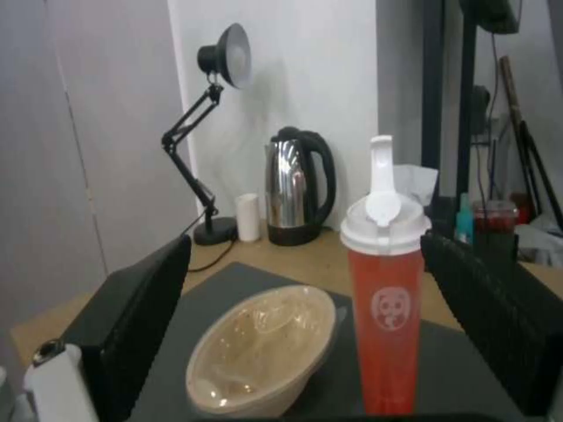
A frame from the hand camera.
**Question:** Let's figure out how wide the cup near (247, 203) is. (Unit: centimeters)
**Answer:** 6.6

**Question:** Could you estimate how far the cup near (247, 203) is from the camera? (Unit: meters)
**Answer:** 0.810

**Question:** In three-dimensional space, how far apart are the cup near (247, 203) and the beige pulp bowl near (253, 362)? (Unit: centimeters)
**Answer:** 45.3

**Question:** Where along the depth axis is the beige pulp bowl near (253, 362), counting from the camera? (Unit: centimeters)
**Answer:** 39.7

